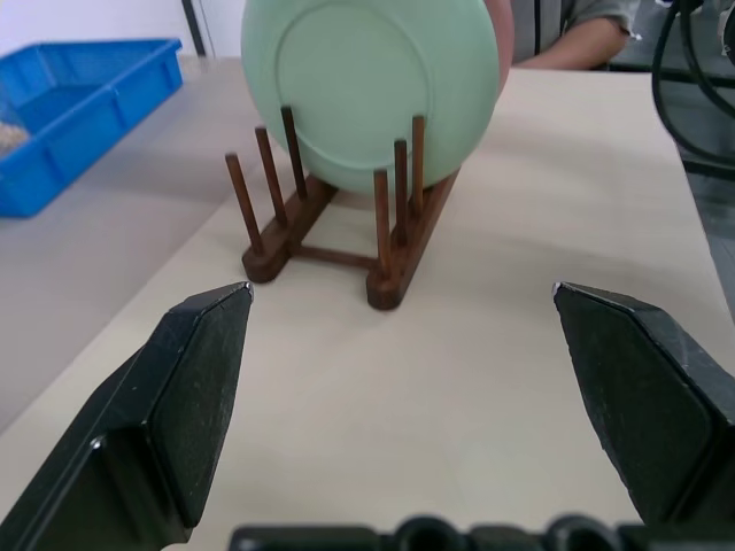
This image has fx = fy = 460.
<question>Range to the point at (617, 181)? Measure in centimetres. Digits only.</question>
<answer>37.5</answer>
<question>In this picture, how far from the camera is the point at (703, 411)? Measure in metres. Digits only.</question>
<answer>0.060</answer>
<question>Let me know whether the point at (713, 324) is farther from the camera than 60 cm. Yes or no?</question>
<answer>no</answer>
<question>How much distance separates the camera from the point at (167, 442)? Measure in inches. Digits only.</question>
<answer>2.4</answer>
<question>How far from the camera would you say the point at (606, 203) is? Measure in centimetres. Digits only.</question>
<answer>35.3</answer>
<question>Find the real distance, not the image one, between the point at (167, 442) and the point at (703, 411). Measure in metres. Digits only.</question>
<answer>0.073</answer>
